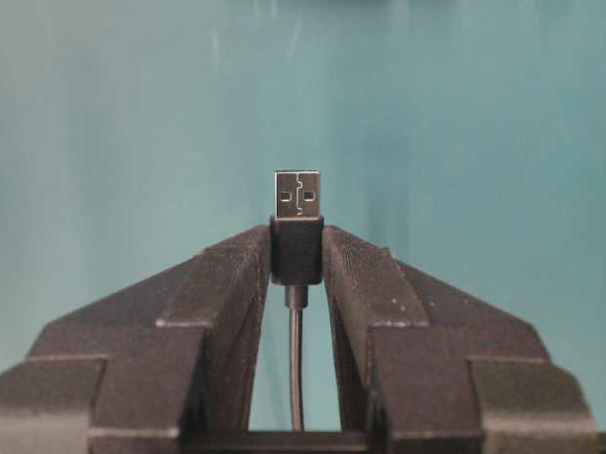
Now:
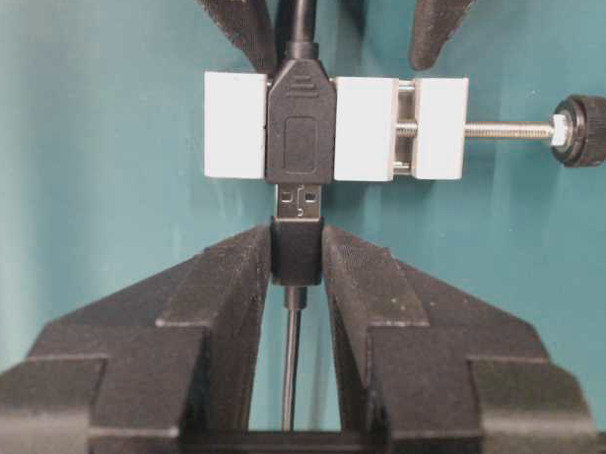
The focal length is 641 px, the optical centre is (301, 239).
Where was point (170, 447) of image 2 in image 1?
on the gripper
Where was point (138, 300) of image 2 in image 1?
on the gripper
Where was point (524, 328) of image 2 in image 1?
on the gripper
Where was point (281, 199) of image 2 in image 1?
moved
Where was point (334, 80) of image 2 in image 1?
out of view
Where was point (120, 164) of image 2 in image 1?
out of view
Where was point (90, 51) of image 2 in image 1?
out of view
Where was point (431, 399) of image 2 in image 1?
on the gripper
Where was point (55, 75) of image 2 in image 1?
out of view
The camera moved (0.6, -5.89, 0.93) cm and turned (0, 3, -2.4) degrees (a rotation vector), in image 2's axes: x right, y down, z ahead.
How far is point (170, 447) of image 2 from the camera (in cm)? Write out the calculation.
Match in image 1: it moves with the camera, so can't triangulate
Estimated depth ≈ 6.3 cm
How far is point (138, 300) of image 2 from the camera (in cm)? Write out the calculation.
Match in image 1: it moves with the camera, so can't triangulate
Estimated depth ≈ 9.1 cm
